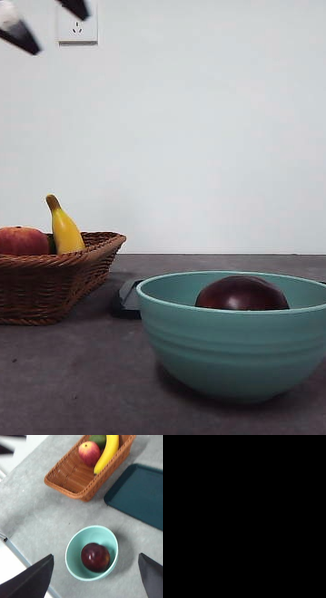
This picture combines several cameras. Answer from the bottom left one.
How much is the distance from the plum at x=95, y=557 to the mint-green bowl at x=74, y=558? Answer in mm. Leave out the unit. 65
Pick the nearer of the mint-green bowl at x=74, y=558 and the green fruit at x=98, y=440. mint-green bowl
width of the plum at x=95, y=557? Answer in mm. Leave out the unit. 61
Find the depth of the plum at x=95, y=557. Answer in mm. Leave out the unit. 319
